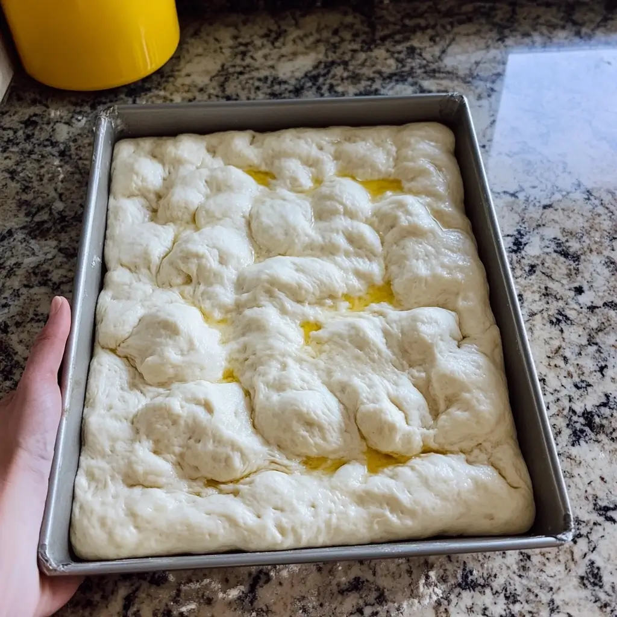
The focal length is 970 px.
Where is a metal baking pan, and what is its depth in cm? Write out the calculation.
Pixel: (501, 305)
Opposite edges: (79, 267), (538, 386)
Size in pixels = sqrt((538 - 79)**2 + (386 - 267)**2) = 474 px
True size ~ 25.1 cm
Depth = focal length * true size / size in pixels = 970 * 25.1 / 474 = 51.4 cm
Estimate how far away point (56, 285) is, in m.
0.565
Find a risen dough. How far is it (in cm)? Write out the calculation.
Pixel: (293, 349)
Opposite edges: (226, 549), (360, 131)
Size in pixels = sqrt((360 - 226)**2 + (549 - 131)**2) = 439 px
True size ~ 22.9 cm
Depth = focal length * true size / size in pixels = 970 * 22.9 / 439 = 50.6 cm
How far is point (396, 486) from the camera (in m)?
0.474
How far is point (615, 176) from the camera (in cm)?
62.1
